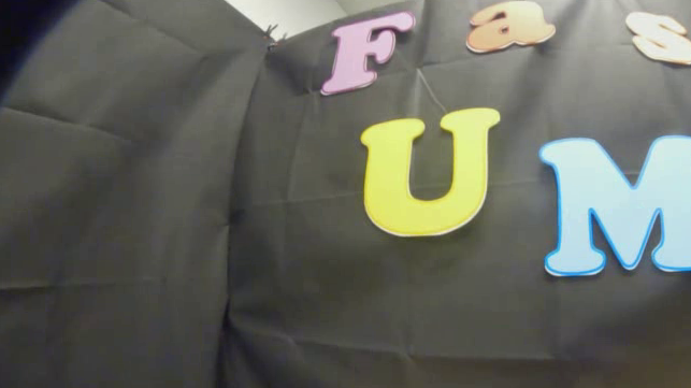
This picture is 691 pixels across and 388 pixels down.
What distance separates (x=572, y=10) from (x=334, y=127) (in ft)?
2.833

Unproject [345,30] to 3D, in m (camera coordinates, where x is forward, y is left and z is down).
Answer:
(1.290, 0.068, -0.762)

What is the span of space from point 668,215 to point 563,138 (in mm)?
312

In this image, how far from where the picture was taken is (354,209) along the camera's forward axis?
0.913 metres

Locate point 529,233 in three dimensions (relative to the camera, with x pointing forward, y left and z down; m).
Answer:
(0.638, -0.381, 0.088)

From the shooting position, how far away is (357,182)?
0.939 m

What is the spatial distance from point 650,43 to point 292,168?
3.758 ft

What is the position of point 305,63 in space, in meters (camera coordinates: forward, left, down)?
(1.312, 0.203, -0.592)

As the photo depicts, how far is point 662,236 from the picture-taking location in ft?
1.531

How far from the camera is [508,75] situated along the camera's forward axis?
818 mm

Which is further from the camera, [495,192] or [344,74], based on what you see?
[344,74]

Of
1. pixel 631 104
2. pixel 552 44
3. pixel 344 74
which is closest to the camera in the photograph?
pixel 631 104

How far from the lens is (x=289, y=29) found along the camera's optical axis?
168.7 centimetres

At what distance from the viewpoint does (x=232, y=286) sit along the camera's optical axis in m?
1.090

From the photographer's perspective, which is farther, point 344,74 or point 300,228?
point 344,74

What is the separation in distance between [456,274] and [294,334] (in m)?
0.502

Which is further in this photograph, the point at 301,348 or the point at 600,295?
the point at 301,348

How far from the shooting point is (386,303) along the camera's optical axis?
770 mm

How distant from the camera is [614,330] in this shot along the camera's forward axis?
470 millimetres

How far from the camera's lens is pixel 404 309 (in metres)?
0.741

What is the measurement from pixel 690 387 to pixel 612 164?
62.3cm

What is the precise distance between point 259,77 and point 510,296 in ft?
4.654

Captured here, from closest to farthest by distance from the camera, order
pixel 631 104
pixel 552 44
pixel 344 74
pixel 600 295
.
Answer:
pixel 600 295 → pixel 631 104 → pixel 552 44 → pixel 344 74
